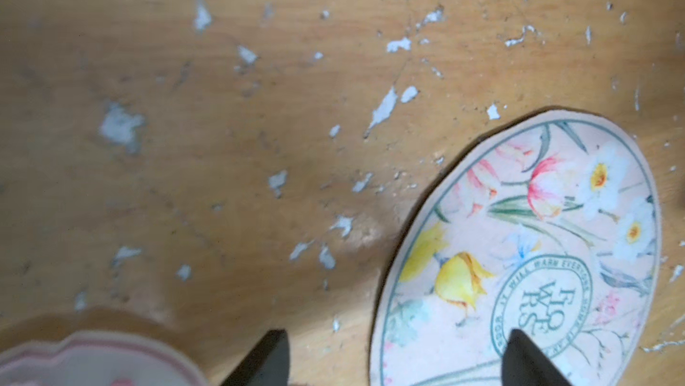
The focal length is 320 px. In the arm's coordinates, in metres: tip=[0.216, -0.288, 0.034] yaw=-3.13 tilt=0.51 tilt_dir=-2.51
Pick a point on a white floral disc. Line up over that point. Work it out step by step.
White floral disc: pixel (528, 253)
Where the gripper would land: (355, 298)
Error right in the picture ≈ 0.082 m
Error up in the picture ≈ 0.002 m
Picture right, in the arm's axes = (cos(yaw), sin(yaw)) = (cos(-3.13), sin(-3.13)) = (-1.000, -0.012)
Picture up, in the arm's axes = (-sin(yaw), cos(yaw)) = (0.012, -1.000)
Move = error right · picture right + error up · picture up = 0.082 · (-1.000, -0.012) + 0.002 · (0.012, -1.000) = (-0.082, -0.003) m
New position = tip + move = (0.216, -0.288) + (-0.082, -0.003) = (0.134, -0.291) m
Length of the move = √((-0.082)² + (-0.003)²) = 0.082 m
Lined up before the move (within 0.02 m)? 0.082 ≥ 0.02, so no
